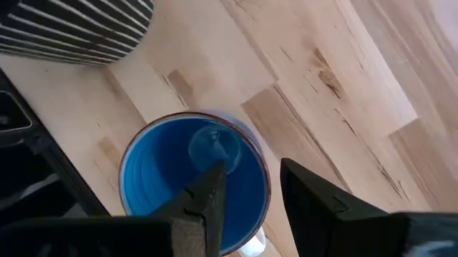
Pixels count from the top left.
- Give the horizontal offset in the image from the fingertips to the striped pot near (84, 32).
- 11.1 centimetres to the left.
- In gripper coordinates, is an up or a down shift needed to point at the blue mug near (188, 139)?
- Down.
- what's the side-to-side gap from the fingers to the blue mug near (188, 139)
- 5.3 centimetres to the left.
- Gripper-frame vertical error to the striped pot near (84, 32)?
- 6.3 centimetres up.
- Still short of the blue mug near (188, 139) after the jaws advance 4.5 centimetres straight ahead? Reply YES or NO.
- YES.
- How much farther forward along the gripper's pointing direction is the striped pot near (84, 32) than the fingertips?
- ~7.3 centimetres.
